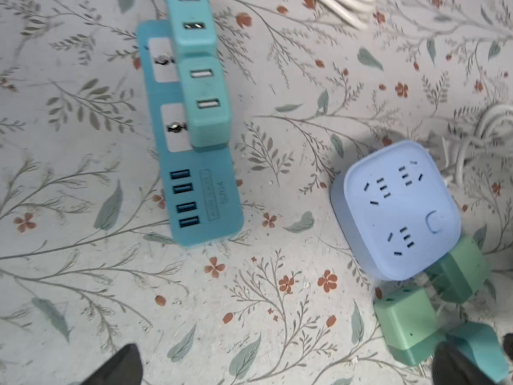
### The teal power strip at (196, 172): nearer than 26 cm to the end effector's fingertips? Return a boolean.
true

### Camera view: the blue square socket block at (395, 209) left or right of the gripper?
Right for the blue square socket block at (395, 209).

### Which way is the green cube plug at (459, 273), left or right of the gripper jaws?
Should be right.

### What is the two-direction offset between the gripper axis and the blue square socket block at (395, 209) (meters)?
Move the gripper 0.093 m right and 0.034 m down.

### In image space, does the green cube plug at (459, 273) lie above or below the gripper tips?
In the image, the green cube plug at (459, 273) is above the gripper tips.

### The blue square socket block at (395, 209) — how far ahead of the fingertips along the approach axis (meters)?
Roughly 0.151 m ahead of the tips.

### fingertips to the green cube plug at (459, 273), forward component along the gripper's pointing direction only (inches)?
5.3 in ahead.

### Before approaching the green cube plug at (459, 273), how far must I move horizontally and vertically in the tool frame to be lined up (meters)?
The sideways and vertical offset from the gripper's axis to the green cube plug at (459, 273) is 0.151 m right and 0.084 m down.

